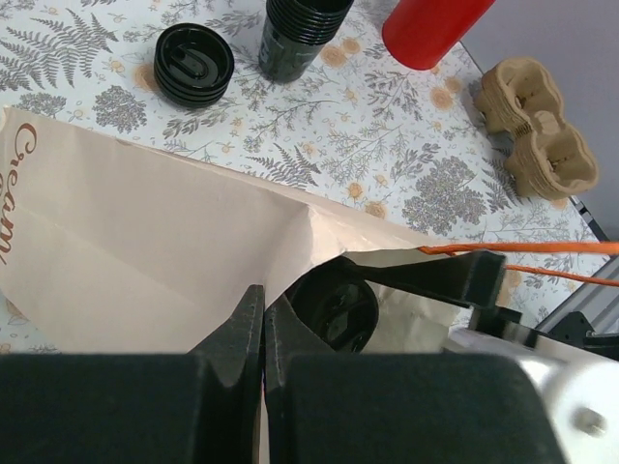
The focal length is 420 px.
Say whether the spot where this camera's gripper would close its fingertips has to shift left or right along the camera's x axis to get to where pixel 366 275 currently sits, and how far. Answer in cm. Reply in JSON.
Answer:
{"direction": "right", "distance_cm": 4.8}

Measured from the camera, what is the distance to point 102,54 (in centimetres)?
48.1

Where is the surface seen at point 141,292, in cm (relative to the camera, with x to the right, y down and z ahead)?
(-7.7, 2.8, 18.5)

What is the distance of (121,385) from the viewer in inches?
1.25

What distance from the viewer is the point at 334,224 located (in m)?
0.136

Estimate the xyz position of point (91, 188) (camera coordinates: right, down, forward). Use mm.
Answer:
(-111, -22, 203)

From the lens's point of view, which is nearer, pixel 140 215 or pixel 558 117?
pixel 140 215

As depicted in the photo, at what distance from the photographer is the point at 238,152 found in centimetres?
50.7

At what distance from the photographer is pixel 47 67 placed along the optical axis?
1.482ft

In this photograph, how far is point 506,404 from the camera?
3.3 centimetres

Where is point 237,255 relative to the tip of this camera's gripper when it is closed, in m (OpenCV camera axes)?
(-0.012, -0.011, 0.007)

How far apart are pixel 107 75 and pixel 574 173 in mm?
650

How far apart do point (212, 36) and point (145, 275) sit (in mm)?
393

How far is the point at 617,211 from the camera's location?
0.732m

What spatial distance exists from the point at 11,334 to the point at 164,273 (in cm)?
29.5

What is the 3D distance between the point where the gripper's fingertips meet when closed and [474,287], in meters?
0.079

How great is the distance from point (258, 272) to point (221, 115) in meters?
0.410

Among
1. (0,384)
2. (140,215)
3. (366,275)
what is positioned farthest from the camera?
(366,275)

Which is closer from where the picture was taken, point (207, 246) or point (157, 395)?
point (157, 395)

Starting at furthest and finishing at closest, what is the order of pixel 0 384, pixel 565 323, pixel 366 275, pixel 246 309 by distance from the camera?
pixel 565 323 > pixel 366 275 > pixel 246 309 > pixel 0 384

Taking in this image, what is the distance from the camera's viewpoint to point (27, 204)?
0.228 metres

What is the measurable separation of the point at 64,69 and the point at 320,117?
1.050 ft

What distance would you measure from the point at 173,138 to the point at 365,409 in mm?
495

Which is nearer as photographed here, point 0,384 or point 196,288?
point 0,384

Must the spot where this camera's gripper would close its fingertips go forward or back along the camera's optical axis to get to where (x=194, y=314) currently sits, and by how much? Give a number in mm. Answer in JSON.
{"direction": "forward", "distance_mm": 21}

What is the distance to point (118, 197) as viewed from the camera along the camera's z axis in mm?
193

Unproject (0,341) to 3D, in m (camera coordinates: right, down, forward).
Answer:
(-0.287, 0.102, 0.357)
